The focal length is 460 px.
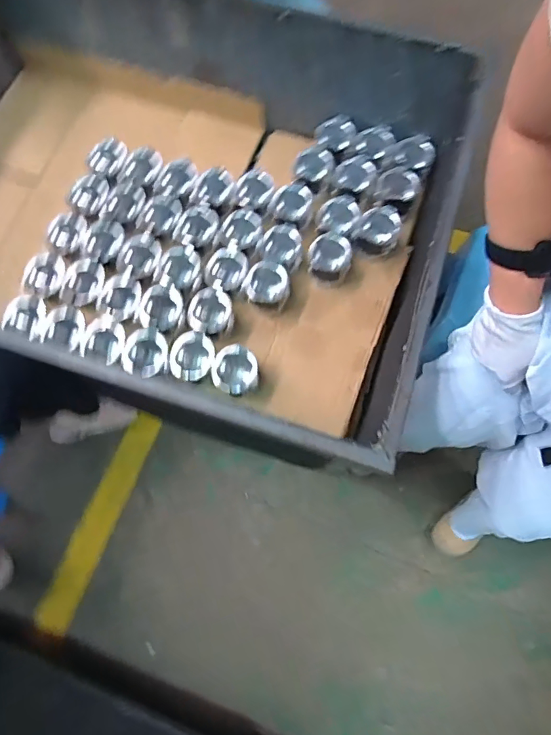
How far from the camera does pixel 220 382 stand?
0.827m

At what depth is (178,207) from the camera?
981 mm

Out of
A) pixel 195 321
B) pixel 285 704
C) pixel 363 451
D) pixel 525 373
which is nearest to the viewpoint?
pixel 525 373

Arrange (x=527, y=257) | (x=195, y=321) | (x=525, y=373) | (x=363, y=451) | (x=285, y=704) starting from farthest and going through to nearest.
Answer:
(x=285, y=704) → (x=195, y=321) → (x=363, y=451) → (x=525, y=373) → (x=527, y=257)

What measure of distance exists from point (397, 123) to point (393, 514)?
92.7 cm

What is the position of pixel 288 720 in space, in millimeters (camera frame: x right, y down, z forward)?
(30, 823, 1077)

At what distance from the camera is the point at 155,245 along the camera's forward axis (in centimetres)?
95.1

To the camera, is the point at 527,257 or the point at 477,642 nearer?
the point at 527,257

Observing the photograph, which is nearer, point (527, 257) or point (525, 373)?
point (527, 257)

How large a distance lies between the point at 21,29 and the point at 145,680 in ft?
4.974

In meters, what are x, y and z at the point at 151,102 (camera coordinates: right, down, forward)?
(-0.304, -0.652, 1.134)

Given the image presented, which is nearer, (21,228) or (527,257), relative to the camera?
(527,257)

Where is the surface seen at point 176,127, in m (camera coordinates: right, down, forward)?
(-0.252, -0.609, 1.172)

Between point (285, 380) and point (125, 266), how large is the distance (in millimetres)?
399

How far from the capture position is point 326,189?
0.999m

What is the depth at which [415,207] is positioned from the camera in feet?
3.259

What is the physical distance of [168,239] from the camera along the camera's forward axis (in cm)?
96.7

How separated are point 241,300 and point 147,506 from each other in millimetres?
603

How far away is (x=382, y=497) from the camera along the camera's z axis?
1197 mm

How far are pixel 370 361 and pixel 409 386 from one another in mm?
303

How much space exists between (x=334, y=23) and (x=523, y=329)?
2.226ft

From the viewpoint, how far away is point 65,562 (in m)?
1.199

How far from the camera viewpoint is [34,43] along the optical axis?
1.066m
